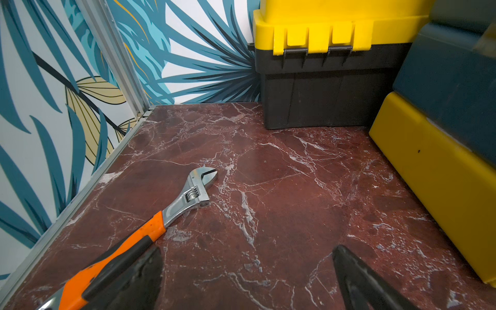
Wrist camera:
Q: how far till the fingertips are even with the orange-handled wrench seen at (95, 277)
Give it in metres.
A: Roughly 0.032 metres
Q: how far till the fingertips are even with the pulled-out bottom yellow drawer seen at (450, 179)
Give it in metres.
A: Roughly 0.081 metres
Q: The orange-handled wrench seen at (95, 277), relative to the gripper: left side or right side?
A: Left
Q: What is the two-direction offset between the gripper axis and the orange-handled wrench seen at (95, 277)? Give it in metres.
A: Left 0.140 metres / down 0.078 metres
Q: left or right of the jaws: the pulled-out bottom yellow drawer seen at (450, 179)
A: Right
